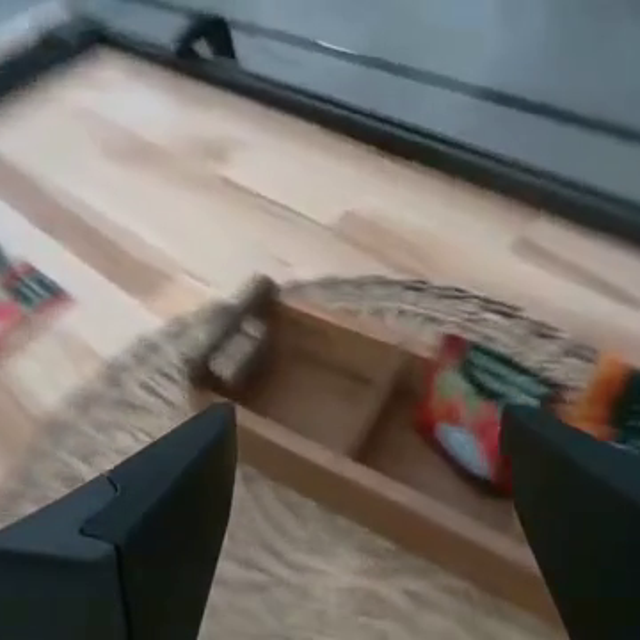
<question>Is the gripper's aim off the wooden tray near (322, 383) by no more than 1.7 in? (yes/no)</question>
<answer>No</answer>
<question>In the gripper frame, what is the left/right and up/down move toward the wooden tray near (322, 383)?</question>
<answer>0.007 m left, 0.093 m down</answer>
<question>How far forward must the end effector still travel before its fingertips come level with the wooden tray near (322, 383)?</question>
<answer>0.202 m</answer>
